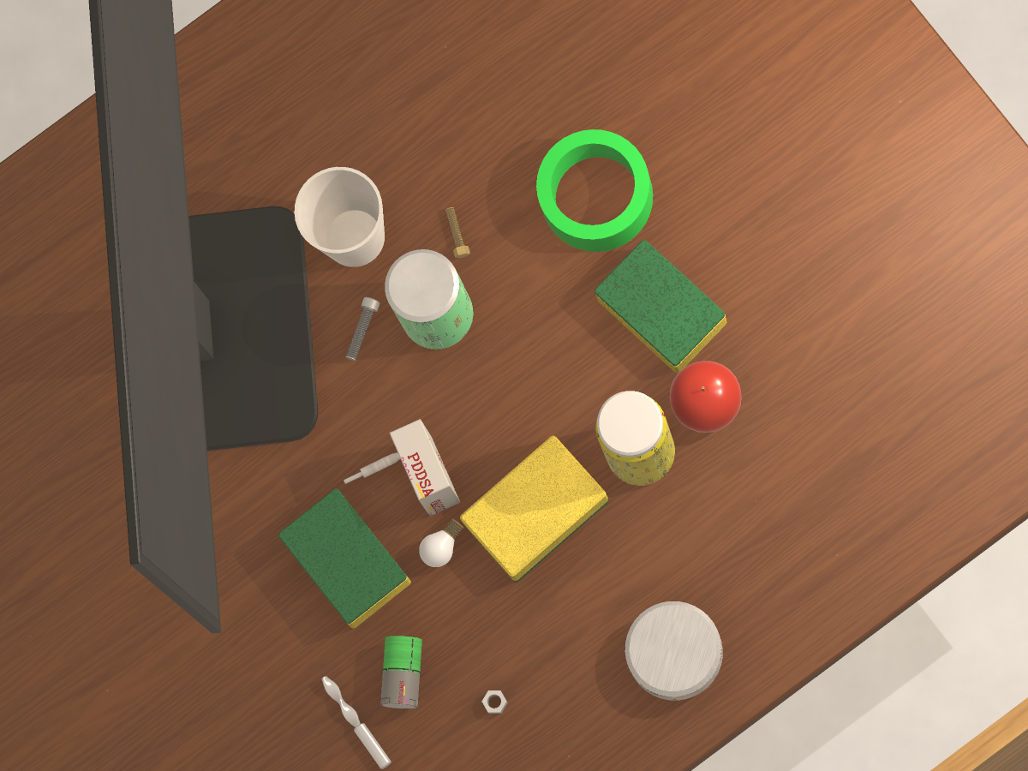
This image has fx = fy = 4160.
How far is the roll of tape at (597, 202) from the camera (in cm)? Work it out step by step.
Real size ≈ 11.0 cm
Endpoints: (577, 132), (611, 249)
Apparent size = √((611 - 577)² + (249 - 132)²) = 122 px
Distance from the camera = focal length × real size / apparent size = 4160 × 11.0 / 122 = 375.1 cm
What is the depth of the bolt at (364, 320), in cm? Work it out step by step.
Real size ≈ 5.8 cm
Endpoints: (352, 359), (372, 298)
Apparent size = √((372 - 352)² + (359 - 298)²) = 64 px
Distance from the camera = focal length × real size / apparent size = 4160 × 5.8 / 64 = 377.0 cm
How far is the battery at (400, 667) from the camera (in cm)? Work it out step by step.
Real size ≈ 6.3 cm
Endpoints: (398, 708), (403, 637)
Apparent size = √((403 - 398)² + (708 - 637)²) = 71 px
Distance from the camera = focal length × real size / apparent size = 4160 × 6.3 / 71 = 369.1 cm
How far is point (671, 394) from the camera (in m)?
3.71
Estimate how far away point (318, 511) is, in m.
3.73
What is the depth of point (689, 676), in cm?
366.6
